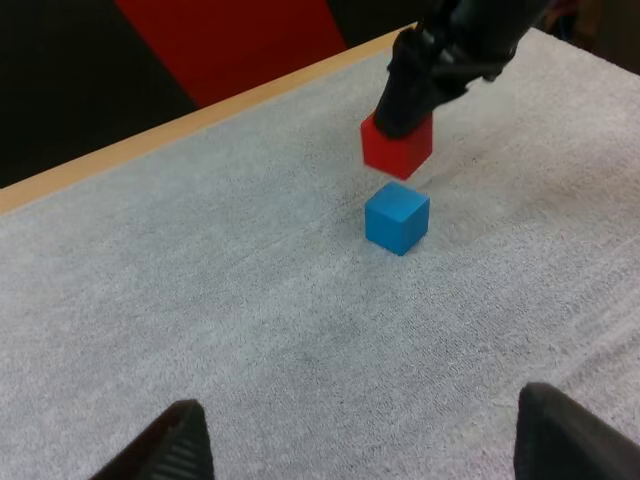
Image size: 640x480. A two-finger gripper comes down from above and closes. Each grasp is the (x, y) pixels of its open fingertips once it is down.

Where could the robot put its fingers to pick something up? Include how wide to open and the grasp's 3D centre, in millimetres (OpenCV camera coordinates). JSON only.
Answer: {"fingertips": [[349, 233], [445, 225]], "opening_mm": 78, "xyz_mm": [53, -18, 495]}

